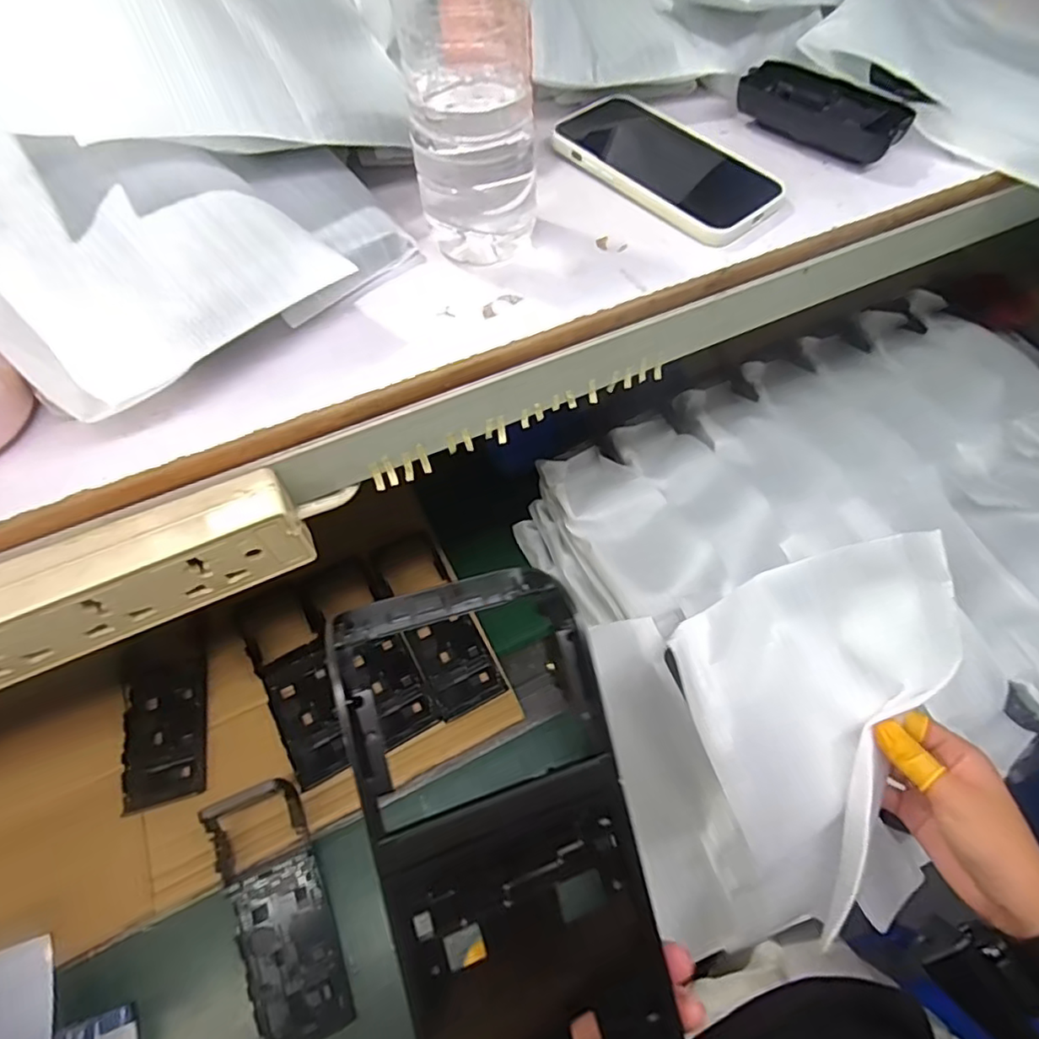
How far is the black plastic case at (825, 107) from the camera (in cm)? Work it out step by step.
Edges: (740, 79), (900, 140)
Actual size ≈ 11.4 cm
Apparent size = √((900 - 740)² + (140 - 79)²) = 171 px
Focal length ≈ 600 px
Distance from the camera = focal length × actual size / apparent size = 600 × 11.4 / 171 = 40.0 cm
